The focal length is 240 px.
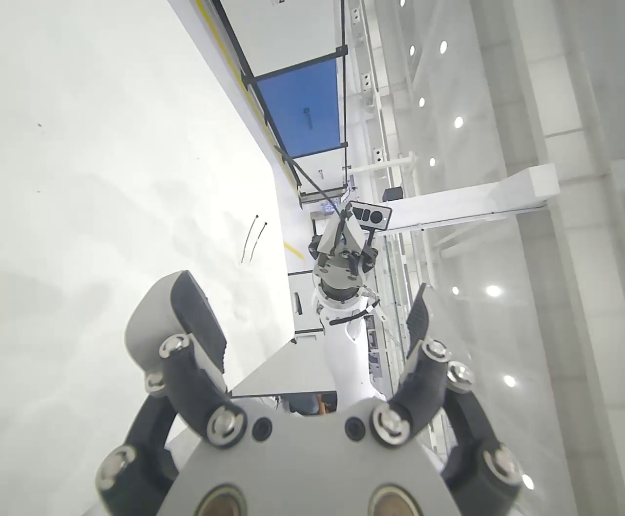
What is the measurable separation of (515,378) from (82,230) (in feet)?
14.864

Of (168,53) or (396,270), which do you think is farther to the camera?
(396,270)

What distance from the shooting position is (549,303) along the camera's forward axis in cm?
256.0

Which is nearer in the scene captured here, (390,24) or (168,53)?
(168,53)

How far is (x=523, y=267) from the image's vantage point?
9.342 feet

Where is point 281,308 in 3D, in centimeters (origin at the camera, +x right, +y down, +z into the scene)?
(-7.4, 11.0, 69.7)

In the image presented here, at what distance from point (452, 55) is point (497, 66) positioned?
894 mm

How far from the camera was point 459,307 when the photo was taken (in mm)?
4129

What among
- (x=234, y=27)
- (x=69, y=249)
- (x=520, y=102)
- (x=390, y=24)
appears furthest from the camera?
(x=390, y=24)

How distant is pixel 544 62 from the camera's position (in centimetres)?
222.8

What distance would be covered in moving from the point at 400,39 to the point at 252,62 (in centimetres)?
414.3

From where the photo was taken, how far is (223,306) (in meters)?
0.367

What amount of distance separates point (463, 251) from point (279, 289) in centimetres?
433.3

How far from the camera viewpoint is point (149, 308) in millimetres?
84

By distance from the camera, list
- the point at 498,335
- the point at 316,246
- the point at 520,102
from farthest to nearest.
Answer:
the point at 498,335 > the point at 520,102 > the point at 316,246

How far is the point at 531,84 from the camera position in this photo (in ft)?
7.468

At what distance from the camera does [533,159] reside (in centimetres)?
252.0

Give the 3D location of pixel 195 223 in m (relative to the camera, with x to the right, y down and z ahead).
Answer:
(-0.161, -0.073, 0.324)

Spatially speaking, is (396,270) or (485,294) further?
(396,270)

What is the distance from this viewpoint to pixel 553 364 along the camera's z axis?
255.6cm

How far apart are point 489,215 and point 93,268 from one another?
12.048ft

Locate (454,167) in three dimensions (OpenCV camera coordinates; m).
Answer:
(2.439, -1.743, 3.641)

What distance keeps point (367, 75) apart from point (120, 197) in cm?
530.1
